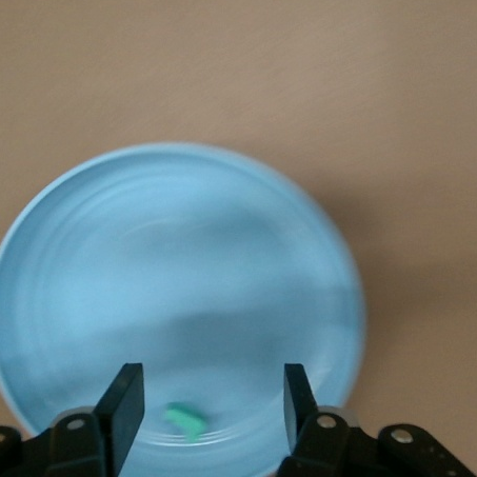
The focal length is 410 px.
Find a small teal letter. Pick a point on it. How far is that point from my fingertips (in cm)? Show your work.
Where the fingertips would meet: at (212, 383), depth: about 16.4 cm
Small teal letter: at (184, 420), depth: about 24.0 cm
Forward = object depth - fingertip depth = 24.0 - 16.4 = 7.6 cm
Right of the fingertips: about -2.1 cm
Down from the fingertips: about 5.1 cm
Total distance = sqrt(forward^2 + right^2 + down^2) = sqrt(7.6^2 + (-2.1)^2 + 5.1^2) = 9.4 cm
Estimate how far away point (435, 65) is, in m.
0.216
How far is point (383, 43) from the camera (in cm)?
21.4
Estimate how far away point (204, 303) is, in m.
0.231
